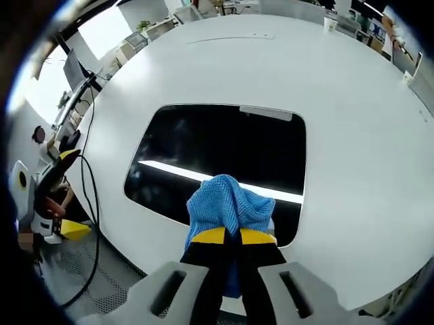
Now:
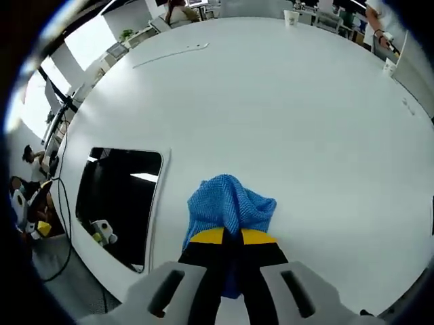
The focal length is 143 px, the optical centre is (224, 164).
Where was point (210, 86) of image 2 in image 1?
[306, 73]
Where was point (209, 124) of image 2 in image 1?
[323, 103]
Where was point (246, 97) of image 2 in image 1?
[336, 89]
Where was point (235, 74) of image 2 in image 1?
[319, 69]
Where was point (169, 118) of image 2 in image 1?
[284, 89]
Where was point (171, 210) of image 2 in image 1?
[320, 167]
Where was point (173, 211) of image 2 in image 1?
[322, 168]
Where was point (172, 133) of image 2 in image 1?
[295, 102]
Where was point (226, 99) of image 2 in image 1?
[325, 88]
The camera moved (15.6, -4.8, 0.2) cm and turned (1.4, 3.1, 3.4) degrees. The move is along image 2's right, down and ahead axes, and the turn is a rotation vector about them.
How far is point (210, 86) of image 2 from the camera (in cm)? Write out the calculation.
Match in image 1: (306, 73)
Lens distortion: too large to triangulate
Depth ≈ 20.6 cm
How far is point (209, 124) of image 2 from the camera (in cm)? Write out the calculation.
Match in image 1: (323, 103)
Lens distortion: too large to triangulate
Depth ≈ 17.3 cm
